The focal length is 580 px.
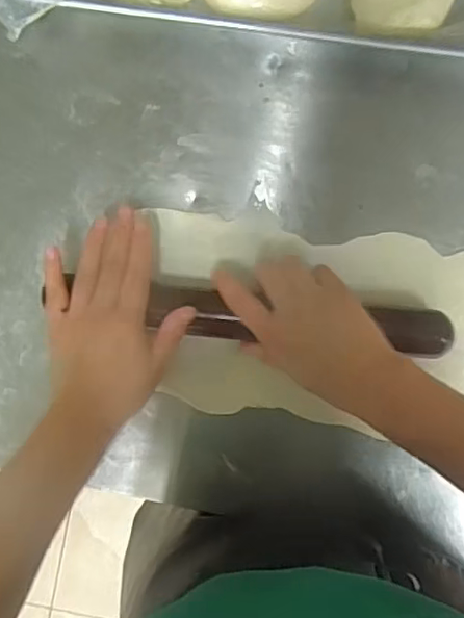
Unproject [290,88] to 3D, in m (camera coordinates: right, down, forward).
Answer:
(0.048, -0.180, 0.468)

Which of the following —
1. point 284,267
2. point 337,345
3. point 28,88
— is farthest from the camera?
point 28,88

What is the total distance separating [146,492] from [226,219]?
241 mm

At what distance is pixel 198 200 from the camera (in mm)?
487

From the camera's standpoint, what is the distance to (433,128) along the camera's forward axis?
0.470 m

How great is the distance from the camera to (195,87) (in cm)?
47.8

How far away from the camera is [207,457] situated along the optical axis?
0.513 m

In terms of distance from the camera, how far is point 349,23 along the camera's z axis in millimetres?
460

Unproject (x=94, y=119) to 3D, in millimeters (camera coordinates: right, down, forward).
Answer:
(-116, -160, 487)

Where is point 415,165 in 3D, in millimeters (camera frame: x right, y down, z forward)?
(154, -120, 479)

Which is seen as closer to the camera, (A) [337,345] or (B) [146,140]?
(A) [337,345]

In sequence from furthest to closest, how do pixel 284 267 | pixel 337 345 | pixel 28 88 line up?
1. pixel 28 88
2. pixel 284 267
3. pixel 337 345

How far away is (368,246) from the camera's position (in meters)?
0.480

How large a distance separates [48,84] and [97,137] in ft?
0.199

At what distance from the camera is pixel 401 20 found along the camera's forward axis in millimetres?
443

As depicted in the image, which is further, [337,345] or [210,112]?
[210,112]

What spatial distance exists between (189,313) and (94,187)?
0.141 meters

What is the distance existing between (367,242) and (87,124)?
0.255 m

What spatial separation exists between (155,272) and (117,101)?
14.7cm

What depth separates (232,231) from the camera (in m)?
0.486

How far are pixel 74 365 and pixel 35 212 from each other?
0.147 m

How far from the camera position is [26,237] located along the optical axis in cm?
50.1

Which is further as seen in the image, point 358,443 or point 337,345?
point 358,443
